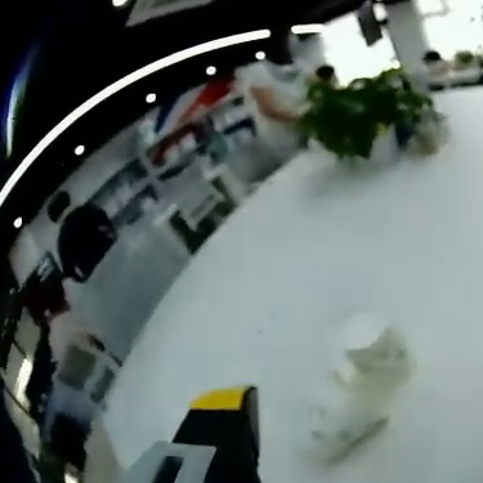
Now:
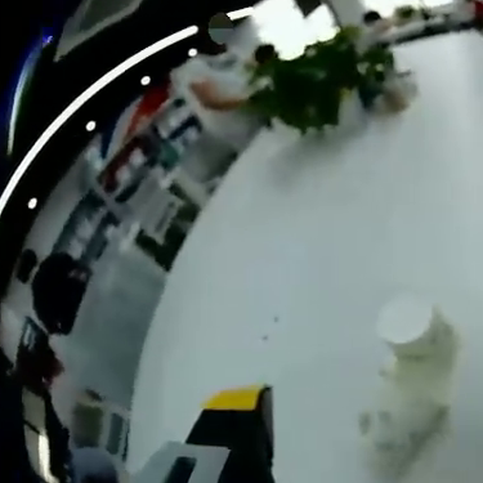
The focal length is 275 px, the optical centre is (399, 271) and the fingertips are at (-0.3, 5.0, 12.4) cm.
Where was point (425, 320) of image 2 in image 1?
[376, 334]
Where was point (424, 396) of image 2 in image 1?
[365, 402]
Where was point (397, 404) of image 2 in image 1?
[334, 402]
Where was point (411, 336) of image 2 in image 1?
[361, 346]
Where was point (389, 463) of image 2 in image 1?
[319, 450]
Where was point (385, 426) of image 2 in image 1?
[319, 419]
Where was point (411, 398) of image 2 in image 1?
[350, 398]
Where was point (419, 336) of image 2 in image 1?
[366, 347]
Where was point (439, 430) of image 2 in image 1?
[378, 435]
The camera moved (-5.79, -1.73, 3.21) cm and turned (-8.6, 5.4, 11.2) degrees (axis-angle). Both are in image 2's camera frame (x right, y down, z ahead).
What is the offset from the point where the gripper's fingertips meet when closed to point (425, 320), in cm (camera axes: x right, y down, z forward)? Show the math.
Match in image 1: (376, 334)
Lens distortion: small
Without the rotation = (376, 334) rotated by (8.6, -5.4, -11.2) degrees = (359, 298)
Shift in x = 359 - 425 = -66 px
Pixels from centre = 359 - 399 = -40 px
Depth = (focal length * move right - pixels from centre * move ahead) / shift = (275 * (-5.79) - (-40) * 3.21) / (-66) = (-1592.25 - (-128.4)) / (-66) = -1463.85 / (-66) = 22.2 cm
Right of the camera = (x - centre x) * depth / focal length = (425 - 399) * 22.2 / 275 = 2.1 cm
Down from the camera = (y - centre y) * depth / focal length = (320 - 271) * 22.2 / 275 = 4.0 cm
From the fingertips = (right, down, depth) - fingertips = (2.1, 4.0, 22.2) - (-0.3, 5.0, 12.4) = (2.4, -1.0, 9.8) cm
Would the fingertips close on that exact spot? no
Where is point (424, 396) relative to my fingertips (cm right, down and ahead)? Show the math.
Match in image 1: (365, 402)
Lens distortion: significant, but it mostly cancels in the depth
Without the rotation = (365, 402) rotated by (8.6, -5.4, -11.2) degrees = (362, 362)
Shift in x = 362 - 424 = -62 px
Pixels from centre = 362 - 399 = -37 px
Depth = (focal length * move right - pixels from centre * move ahead) / shift = (275 * (-5.79) - (-37) * 3.21) / (-62) = (-1592.25 - (-118.77)) / (-62) = -1473.48 / (-62) = 23.8 cm
Right of the camera ~ 2.3 cm
Down from the camera ~ 11.6 cm
From the fingertips = (right, down, depth) - fingertips = (2.3, 11.6, 23.8) - (-0.3, 5.0, 12.4) = (2.6, 6.6, 11.4) cm
Would the fingertips close on that exact spot? no
